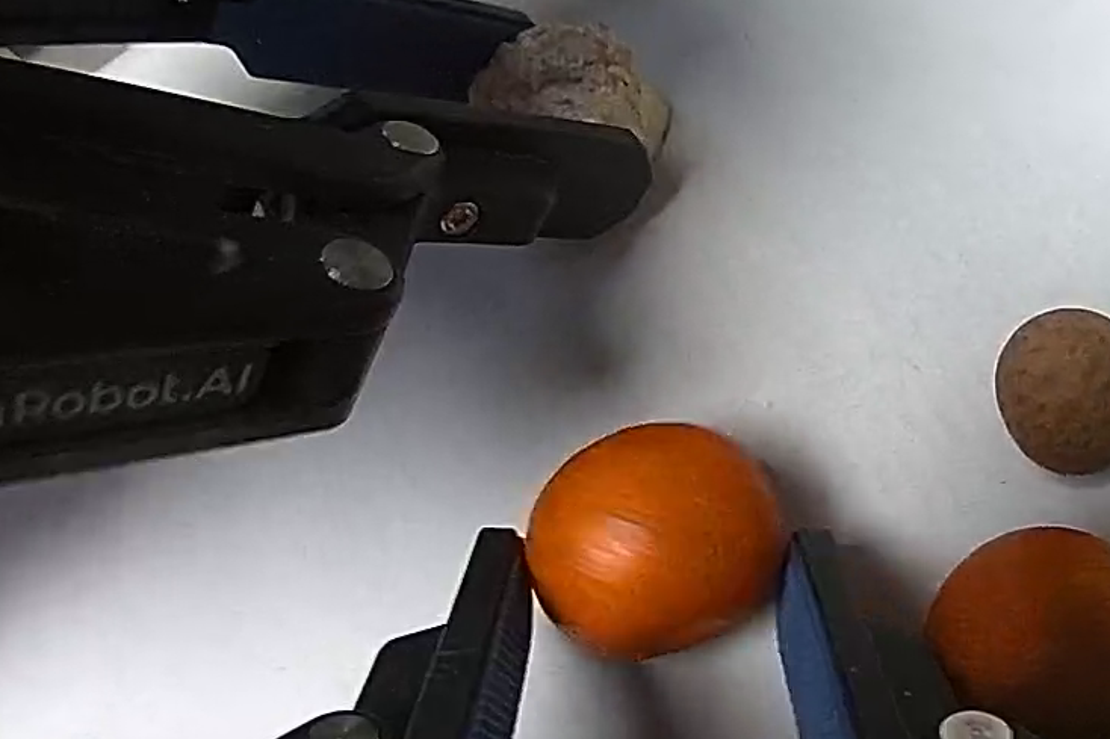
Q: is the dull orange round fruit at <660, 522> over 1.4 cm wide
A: Yes.
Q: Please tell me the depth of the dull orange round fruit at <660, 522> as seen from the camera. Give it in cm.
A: 10.6 cm.
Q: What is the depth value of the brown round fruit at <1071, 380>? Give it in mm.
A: 113 mm.
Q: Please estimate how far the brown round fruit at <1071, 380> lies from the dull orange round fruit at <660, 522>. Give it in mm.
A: 57 mm.
